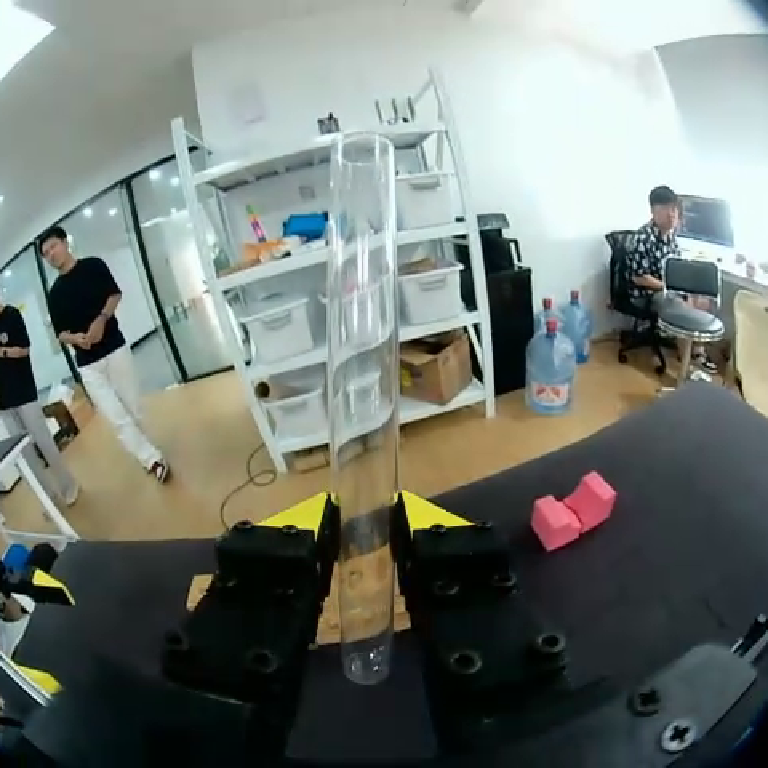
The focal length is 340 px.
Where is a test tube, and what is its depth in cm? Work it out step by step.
Position in the image: (360, 268)
Endpoints: (328, 408), (397, 408)
Span in the image = 397 − 328 = 69 px
Physical span ≈ 2.0 cm
Depth = focal length × physical span / span in the image = 340 × 2.0 / 69 = 9.9 cm
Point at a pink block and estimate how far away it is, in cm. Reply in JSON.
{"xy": [557, 527], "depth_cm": 25.3}
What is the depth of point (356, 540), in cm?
9.5
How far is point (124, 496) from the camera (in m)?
1.652
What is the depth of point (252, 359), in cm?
150.9
